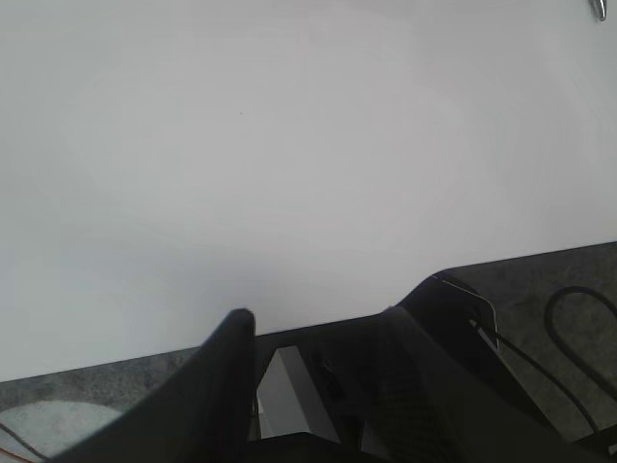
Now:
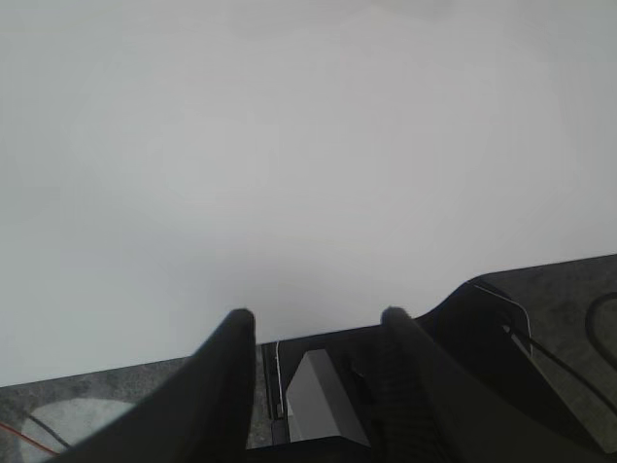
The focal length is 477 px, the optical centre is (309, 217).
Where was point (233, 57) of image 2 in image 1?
[198, 51]
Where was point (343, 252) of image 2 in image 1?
[310, 248]
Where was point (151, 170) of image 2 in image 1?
[112, 165]
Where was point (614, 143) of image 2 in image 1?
[572, 141]
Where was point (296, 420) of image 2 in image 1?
[267, 418]
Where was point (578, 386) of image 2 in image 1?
[542, 378]
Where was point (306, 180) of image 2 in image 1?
[272, 176]
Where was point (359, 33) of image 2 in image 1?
[326, 29]
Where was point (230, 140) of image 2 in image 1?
[195, 135]
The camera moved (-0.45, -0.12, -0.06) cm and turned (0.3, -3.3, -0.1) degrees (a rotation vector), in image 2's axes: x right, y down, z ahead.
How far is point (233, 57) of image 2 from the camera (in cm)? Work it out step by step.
Same point in image 1: (198, 51)
Lens distortion: small
Without the rotation = (198, 51) rotated by (-0.3, 3.3, 0.1) degrees = (227, 56)
Disparity in x = 227 - 233 = -6 px, too small to triangulate
Depth by eye: about 33.6 cm
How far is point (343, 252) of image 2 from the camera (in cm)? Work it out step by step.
Same point in image 1: (310, 248)
Lens distortion: small
Without the rotation = (310, 248) rotated by (-0.3, 3.3, 0.1) degrees = (337, 251)
Disparity in x = 337 - 343 = -6 px, too small to triangulate
Depth by eye: about 34.1 cm
